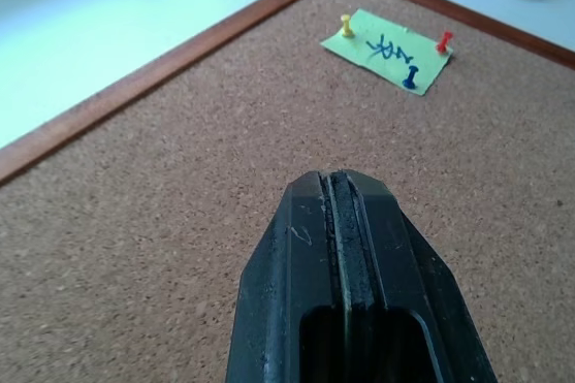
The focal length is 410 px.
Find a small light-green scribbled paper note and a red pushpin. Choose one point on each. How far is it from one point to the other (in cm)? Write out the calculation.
Small light-green scribbled paper note: pixel (370, 51), depth ~ 25.8 cm
Red pushpin: pixel (448, 35), depth ~ 25.9 cm
Offset in the image plane ~ 5.1 cm
Depth offset = 25.9 - 25.8 = 0.1 cm
Distance = sqrt(offset in the image plane**2 + depth offset**2) = sqrt(5.1**2 + 0.1**2) = 5.1 cm
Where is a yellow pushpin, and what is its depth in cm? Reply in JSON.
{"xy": [347, 32], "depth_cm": 26.5}
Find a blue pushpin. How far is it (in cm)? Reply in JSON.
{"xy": [409, 84], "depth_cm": 23.8}
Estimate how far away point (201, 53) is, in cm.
24.3
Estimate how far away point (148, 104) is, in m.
0.217
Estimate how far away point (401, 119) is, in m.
0.222
